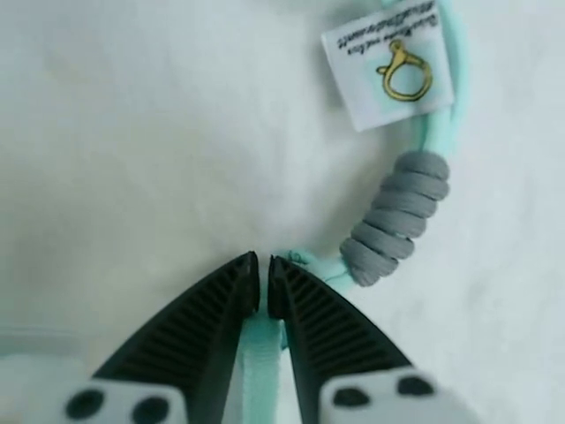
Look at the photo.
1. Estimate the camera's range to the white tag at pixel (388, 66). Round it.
around 12 cm
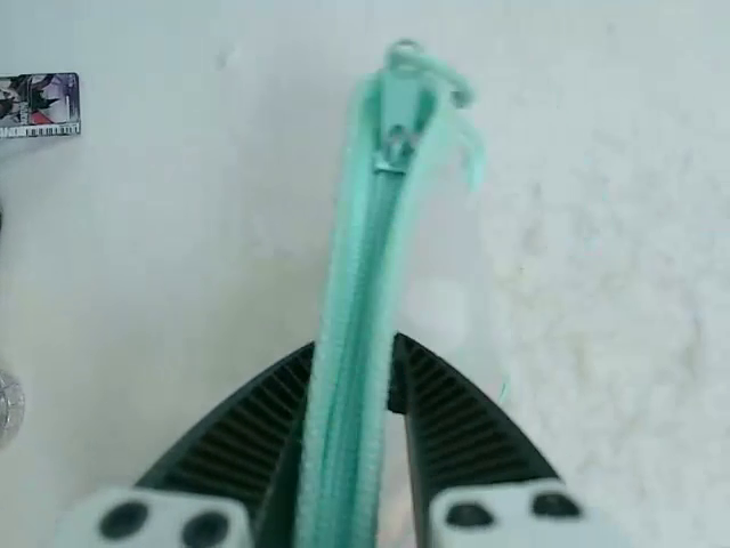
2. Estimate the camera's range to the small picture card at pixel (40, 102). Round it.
around 42 cm
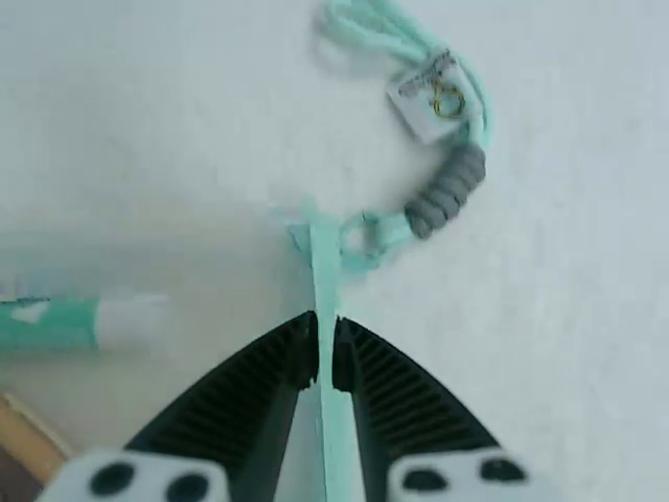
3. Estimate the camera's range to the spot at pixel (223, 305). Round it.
around 19 cm
